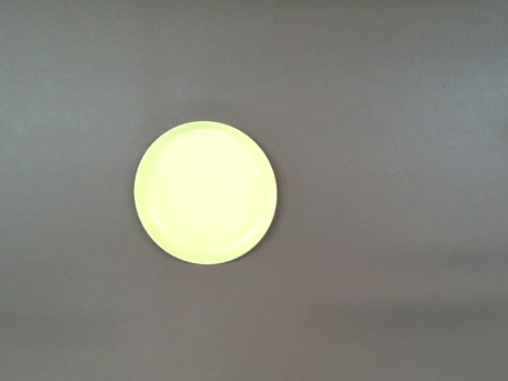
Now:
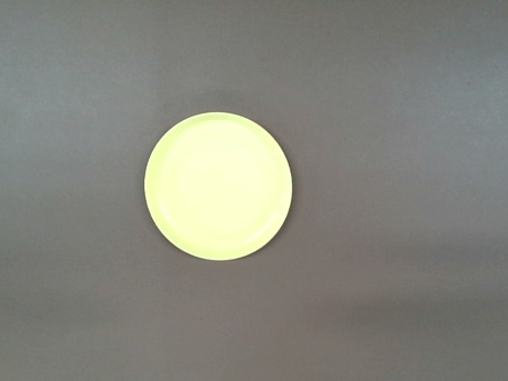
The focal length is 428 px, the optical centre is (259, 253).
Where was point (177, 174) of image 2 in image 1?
[166, 182]
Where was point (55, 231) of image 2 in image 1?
[50, 241]
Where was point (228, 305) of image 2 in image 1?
[219, 308]
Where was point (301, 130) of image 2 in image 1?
[284, 136]
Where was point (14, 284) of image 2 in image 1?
[12, 293]
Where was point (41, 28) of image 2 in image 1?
[31, 46]
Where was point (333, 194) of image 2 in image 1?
[317, 196]
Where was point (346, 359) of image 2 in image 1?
[337, 358]
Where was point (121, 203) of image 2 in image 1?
[113, 211]
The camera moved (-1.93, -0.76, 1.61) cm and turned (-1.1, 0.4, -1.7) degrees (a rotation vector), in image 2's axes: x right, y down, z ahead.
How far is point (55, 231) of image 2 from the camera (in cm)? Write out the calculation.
Match in image 1: (50, 241)
Lens distortion: small
With the camera's turn undone = (50, 241) rotated by (1.1, -0.4, 1.7) degrees = (47, 226)
Disparity in x = 47 - 55 = -8 px, too small to triangulate
Depth ~ 56.3 cm
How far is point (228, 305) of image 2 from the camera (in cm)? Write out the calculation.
Match in image 1: (219, 308)
Lens distortion: small
With the camera's turn undone = (219, 308) rotated by (1.1, -0.4, 1.7) degrees = (215, 298)
Disparity in x = 215 - 228 = -13 px
Pixels from centre = 215 - 259 = -44 px
Depth = (focal length * move right - pixels from centre * move ahead) / disparity = (428 * (-1.93) - (-44) * 1.61) / (-13) = (-826.04 - (-70.84)) / (-13) = -755.2 / (-13) = 58.1 cm
